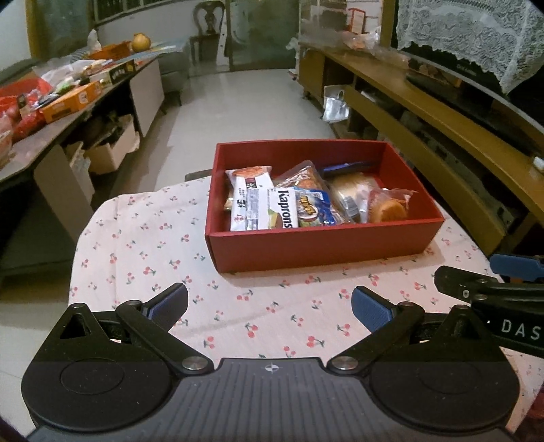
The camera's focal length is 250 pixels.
Say which is nearer to the lens: the spot at (271,33) or the spot at (327,329). -> spot at (327,329)
please estimate depth for the spot at (413,201)
In cm, please. Leave out the unit. -> 32.7
How far does the spot at (354,354) lie from the point of view of this shot in cm? Leave out the unit. -> 6.3
Say the depth of the spot at (332,239). In cm, please. Leave out the unit. -> 26.4
How far from the camera would you say the spot at (250,150) is in cm? Leave out the unit. -> 37.5
distance from camera to the spot at (214,28) in cm? Leave out the unit. -> 258.6
